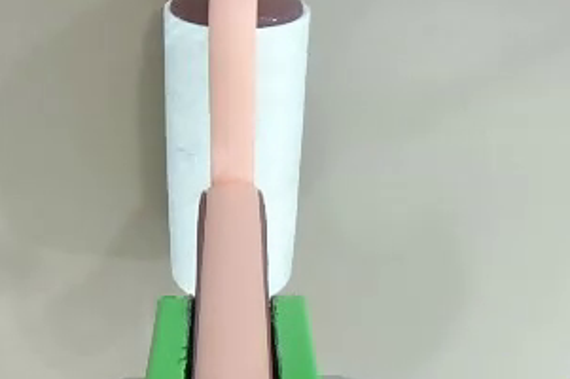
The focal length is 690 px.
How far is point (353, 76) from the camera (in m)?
0.270
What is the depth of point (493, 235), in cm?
36.2
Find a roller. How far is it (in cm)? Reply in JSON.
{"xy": [235, 35], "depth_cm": 16.5}
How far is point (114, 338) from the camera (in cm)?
28.9
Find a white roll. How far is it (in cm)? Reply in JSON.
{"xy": [283, 50], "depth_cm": 19.2}
